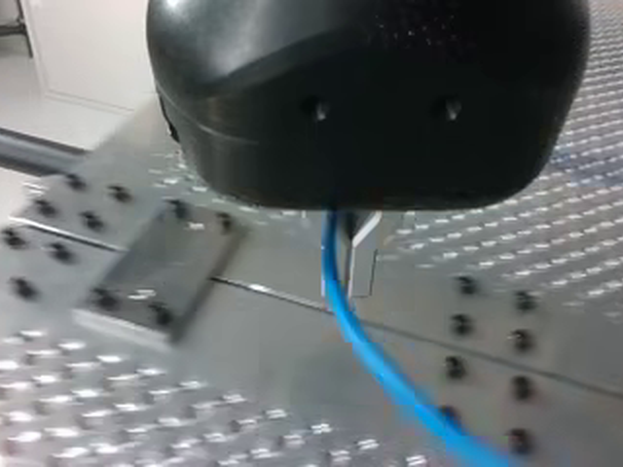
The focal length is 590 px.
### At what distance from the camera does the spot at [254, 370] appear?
26.9cm.

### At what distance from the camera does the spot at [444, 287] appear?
32.3cm.

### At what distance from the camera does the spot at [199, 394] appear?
25.7cm.

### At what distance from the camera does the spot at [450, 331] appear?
29.8cm.

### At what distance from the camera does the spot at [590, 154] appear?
45.2cm.

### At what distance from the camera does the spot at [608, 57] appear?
61.6cm.

